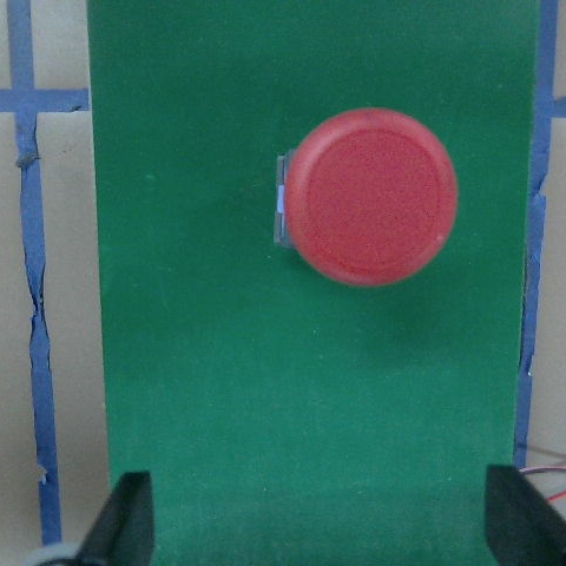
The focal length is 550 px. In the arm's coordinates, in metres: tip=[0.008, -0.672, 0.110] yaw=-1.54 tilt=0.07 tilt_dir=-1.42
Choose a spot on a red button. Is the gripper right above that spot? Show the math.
Red button: pixel (370, 179)
Spot straight below the gripper: (300, 431)
Offset right in the picture ~ 0.017 m
Offset up in the picture ~ 0.087 m
Picture right, in the arm's axes = (cos(yaw), sin(yaw)) = (cos(-1.54), sin(-1.54)) = (0.031, -1.000)
Picture up, in the arm's axes = (-sin(yaw), cos(yaw)) = (1.000, 0.031)
Move = offset right * picture right + offset up * picture up = 0.017 * (0.031, -1.000) + 0.087 * (1.000, 0.031) = (0.088, -0.014) m
New position = tip + move = (0.008, -0.672) + (0.088, -0.014) = (0.096, -0.686) m
Distance to move = sqrt(0.088**2 + (-0.014)**2) = 0.089 m
Lined up (within 0.02 m)? 0.089 >= 0.02, so no
